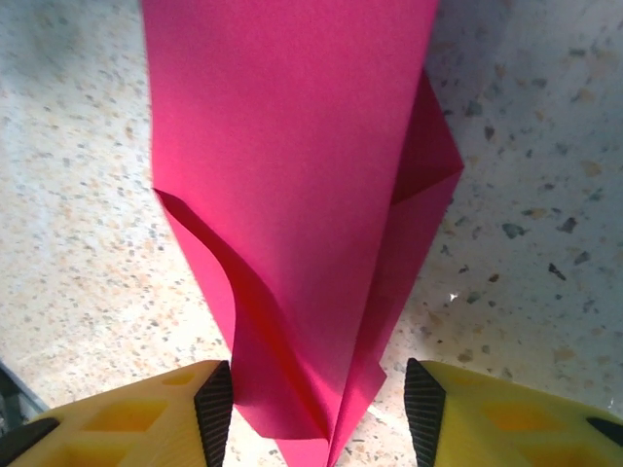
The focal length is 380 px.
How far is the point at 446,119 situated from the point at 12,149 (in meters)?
0.198

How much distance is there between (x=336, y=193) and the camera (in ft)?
0.253

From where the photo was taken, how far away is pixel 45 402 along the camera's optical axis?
0.256 m

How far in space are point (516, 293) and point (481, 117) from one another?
0.039 meters

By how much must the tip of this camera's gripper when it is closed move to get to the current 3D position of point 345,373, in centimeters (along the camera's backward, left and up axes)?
(-0.1, -0.7, 0.1)

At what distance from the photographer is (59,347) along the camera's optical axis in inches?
8.58

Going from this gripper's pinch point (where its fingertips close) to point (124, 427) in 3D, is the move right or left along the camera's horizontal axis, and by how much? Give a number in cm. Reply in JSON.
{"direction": "left", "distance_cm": 3.6}

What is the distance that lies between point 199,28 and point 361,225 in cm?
5.7

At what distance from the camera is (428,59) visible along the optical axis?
0.260ft

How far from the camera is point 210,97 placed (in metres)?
0.089

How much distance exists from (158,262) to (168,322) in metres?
0.027

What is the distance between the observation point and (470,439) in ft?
0.185

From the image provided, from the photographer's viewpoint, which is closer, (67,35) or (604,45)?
(604,45)

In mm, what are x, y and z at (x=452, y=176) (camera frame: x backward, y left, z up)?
(-81, -30, 13)

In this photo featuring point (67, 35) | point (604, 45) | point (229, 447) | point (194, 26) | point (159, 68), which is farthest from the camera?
point (229, 447)

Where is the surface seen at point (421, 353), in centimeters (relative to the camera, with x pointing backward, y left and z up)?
(-10.0, -2.9, -3.1)

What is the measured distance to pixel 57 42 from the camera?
0.139m

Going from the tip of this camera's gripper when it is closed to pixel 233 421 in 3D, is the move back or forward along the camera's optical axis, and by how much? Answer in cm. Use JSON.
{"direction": "forward", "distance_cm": 6.0}

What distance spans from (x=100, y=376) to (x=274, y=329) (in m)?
0.157

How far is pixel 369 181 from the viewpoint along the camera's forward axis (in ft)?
0.239

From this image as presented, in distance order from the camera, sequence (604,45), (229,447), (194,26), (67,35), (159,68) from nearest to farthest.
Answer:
(604,45) < (194,26) < (159,68) < (67,35) < (229,447)

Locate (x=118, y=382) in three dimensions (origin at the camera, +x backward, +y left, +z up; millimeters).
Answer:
(-194, 100, -75)

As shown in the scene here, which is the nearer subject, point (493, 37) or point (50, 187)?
point (493, 37)

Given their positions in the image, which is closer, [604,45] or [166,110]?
[604,45]

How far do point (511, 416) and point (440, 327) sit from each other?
29mm

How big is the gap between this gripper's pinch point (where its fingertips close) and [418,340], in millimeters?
28

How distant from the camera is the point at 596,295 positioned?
76mm
